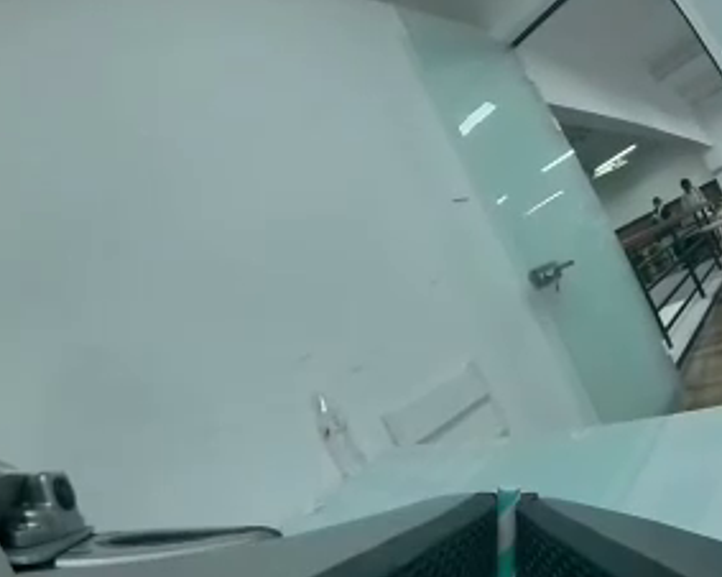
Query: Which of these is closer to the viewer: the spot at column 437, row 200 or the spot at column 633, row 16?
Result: The spot at column 437, row 200.
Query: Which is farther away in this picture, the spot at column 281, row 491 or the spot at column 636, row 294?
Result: It would be the spot at column 636, row 294.
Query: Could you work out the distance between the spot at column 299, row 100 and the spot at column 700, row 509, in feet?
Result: It's about 4.6ft.
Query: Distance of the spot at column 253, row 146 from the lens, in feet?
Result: 3.7ft.
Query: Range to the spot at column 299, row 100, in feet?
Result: I'd estimate 4.1ft.
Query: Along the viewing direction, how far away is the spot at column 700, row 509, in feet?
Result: That's 0.6ft.
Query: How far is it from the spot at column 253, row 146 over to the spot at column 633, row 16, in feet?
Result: 7.5ft or so.
